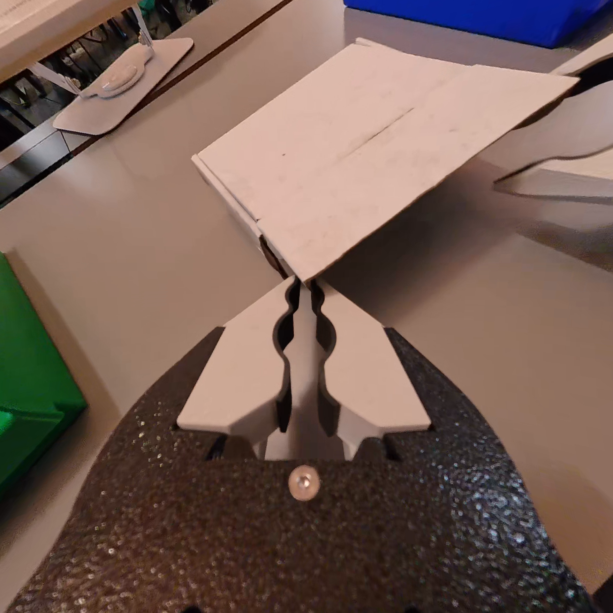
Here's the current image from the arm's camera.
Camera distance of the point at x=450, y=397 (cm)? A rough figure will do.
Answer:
7
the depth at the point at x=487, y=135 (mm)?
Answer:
114
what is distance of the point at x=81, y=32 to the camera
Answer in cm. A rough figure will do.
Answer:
29
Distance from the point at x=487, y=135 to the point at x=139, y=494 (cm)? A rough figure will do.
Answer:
17
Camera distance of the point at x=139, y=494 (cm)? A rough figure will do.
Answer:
5
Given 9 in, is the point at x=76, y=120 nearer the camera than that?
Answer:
no
